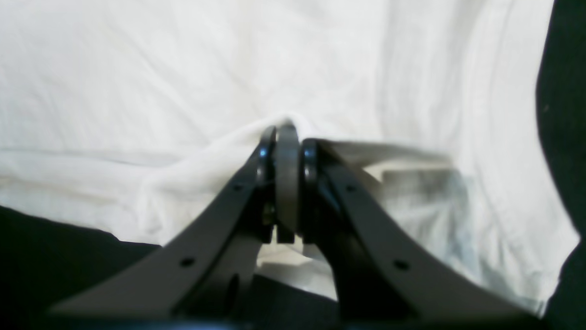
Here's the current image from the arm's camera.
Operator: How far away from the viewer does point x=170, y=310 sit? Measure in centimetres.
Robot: 4.5 cm
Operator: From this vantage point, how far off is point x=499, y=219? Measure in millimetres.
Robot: 142 mm
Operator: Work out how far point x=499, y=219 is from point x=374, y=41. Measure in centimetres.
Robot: 12.0 cm
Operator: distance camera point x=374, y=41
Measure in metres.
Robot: 0.158 m
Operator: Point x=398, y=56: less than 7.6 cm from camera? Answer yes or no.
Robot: No
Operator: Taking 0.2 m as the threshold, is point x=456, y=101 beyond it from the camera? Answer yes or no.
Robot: No
